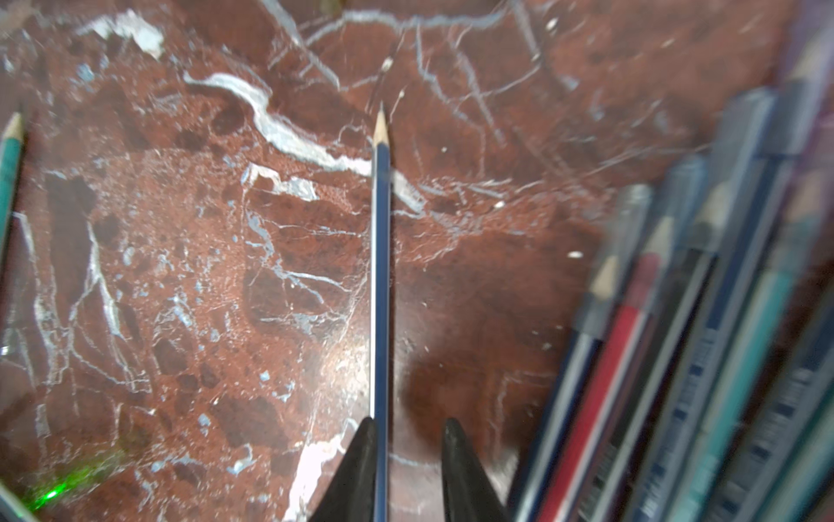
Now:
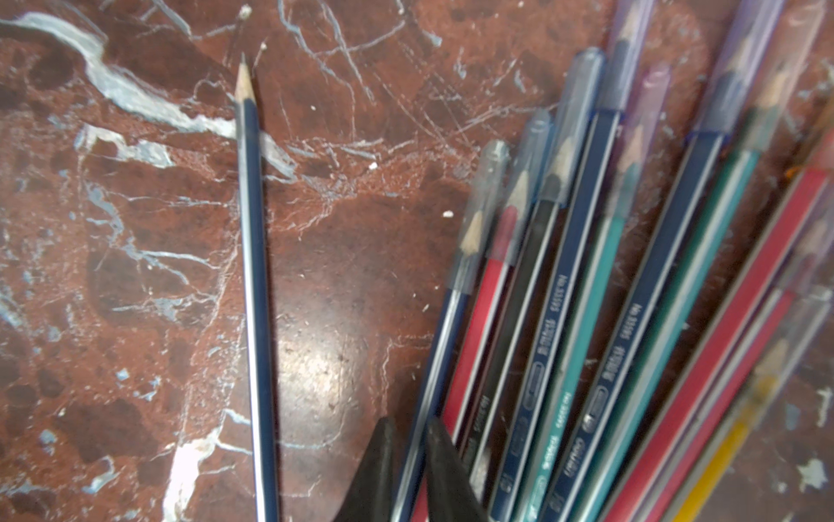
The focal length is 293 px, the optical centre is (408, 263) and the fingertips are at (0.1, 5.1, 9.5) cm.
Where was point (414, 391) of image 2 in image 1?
[531, 428]
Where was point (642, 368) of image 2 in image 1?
[809, 442]
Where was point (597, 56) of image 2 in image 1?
[766, 96]
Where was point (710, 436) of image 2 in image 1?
out of view
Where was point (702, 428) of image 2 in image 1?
out of view
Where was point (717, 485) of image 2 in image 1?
out of view
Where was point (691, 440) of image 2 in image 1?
out of view
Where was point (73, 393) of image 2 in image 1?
[225, 387]
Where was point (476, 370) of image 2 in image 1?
[603, 418]
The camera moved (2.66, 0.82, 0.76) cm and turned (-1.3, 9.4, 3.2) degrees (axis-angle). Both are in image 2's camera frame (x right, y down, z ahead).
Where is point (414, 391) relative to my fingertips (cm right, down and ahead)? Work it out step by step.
In image 1: (531, 428)
Lens distortion: small
Corrected for the turn = (531, 428) rotated by (1.3, -9.4, -3.2) degrees = (485, 405)
Parallax in x = 485 − 414 = 71 px
Pixels from centre = 485 − 408 = 77 px
Depth = (focal length × move right − pixels from centre × move ahead) / parallax = (293 × 2.66 − 77 × 0.76) / 71 = (779.38 − 58.52) / 71 = 720.86 / 71 = 10.2 cm
Right of the camera ≈ 0.2 cm
Down from the camera ≈ 4.1 cm
Offset = (right, down, depth) − fingertips = (0.2, 4.1, 10.2) − (0.1, 5.1, 9.5) = (0.1, -1.0, 0.7) cm
Between the fingers? maybe
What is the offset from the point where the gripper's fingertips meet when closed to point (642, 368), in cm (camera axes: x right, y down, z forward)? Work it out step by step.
In image 1: (809, 442)
Lens distortion: small
Corrected for the turn = (809, 442) rotated by (1.3, -9.4, -3.2) degrees = (699, 386)
Parallax in x = 699 − 642 = 57 px
Pixels from centre = 699 − 408 = 291 px
Depth = (focal length × move right − pixels from centre × move ahead) / parallax = (293 × 2.66 − 291 × 0.76) / 57 = (779.38 − 221.16) / 57 = 558.22 / 57 = 9.8 cm
Right of the camera ≈ 7.9 cm
Down from the camera ≈ 3.3 cm
Offset = (right, down, depth) − fingertips = (7.9, 3.3, 9.8) − (0.1, 5.1, 9.5) = (7.8, -1.8, 0.3) cm
Between the fingers? no
